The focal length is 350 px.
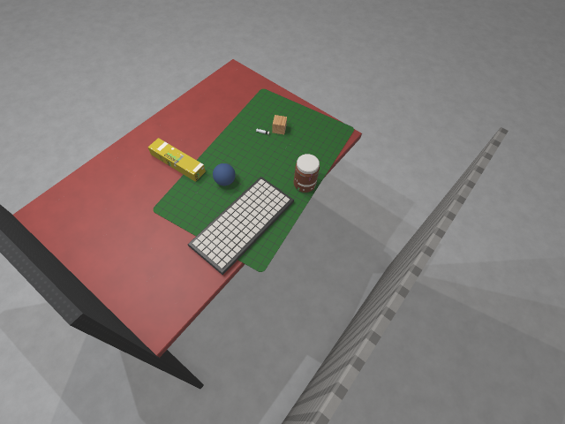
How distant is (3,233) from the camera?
0.524 meters

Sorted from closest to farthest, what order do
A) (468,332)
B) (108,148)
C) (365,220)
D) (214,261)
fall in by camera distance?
(214,261), (108,148), (468,332), (365,220)

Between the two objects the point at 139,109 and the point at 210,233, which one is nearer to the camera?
the point at 210,233

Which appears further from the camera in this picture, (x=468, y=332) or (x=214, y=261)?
(x=468, y=332)

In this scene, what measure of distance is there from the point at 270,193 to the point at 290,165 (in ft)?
0.438

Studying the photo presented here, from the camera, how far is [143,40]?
2.530 meters

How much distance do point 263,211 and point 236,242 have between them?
0.122 metres

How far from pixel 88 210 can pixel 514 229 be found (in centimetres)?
197.9

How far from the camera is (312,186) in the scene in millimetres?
1048

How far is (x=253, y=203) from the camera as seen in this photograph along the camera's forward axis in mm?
1022

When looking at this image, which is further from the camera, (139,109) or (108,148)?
(139,109)

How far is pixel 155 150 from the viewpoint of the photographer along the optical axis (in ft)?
3.540

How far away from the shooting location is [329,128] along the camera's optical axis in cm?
120.9

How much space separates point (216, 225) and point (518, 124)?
221.2 cm

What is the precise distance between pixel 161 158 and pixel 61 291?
66.1 cm

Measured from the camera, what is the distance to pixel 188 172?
1.050 meters

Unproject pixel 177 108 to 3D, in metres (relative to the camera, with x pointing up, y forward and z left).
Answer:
(0.360, 1.228, 0.366)

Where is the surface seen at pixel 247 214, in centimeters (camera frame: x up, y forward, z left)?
(-0.6, 100.3, 9.9)

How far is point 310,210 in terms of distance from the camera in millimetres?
1871

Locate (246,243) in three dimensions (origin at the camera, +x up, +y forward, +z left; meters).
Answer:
(-0.085, 0.958, 0.097)

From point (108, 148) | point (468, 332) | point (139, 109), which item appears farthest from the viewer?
point (139, 109)

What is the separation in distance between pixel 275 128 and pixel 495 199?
1460 mm

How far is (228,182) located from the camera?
3.388 ft
